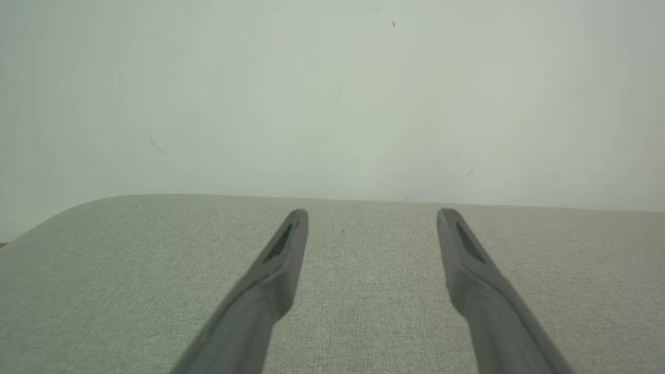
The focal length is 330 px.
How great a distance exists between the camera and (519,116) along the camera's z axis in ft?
1.78

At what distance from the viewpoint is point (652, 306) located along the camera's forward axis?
0.838ft

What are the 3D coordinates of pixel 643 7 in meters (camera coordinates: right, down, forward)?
(0.515, -0.300, 0.470)

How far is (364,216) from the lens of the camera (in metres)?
0.40

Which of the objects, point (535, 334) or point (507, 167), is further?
point (507, 167)

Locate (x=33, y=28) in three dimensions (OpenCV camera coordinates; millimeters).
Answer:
(-455, -242, 515)

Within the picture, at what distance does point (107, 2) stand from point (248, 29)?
20.8 centimetres

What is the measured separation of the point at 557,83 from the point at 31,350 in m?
0.72

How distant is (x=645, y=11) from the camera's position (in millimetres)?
472

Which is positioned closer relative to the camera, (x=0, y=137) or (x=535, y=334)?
(x=535, y=334)

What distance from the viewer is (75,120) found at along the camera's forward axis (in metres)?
0.56

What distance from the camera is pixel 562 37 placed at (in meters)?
0.49

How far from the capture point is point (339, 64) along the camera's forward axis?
1.708 feet

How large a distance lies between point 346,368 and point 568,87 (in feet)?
1.92

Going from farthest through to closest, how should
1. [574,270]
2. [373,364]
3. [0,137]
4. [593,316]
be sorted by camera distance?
[0,137] > [574,270] > [593,316] > [373,364]

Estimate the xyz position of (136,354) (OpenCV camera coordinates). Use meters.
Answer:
(-0.129, 0.110, 0.223)

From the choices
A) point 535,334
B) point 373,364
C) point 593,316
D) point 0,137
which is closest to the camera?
point 535,334

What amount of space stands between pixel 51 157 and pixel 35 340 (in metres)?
0.47

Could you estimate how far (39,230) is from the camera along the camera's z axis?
1.277 feet

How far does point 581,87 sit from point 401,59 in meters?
0.32

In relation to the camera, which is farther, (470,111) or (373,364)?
(470,111)

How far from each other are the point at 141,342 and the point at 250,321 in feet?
0.69

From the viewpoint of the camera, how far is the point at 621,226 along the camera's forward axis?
40.0 cm
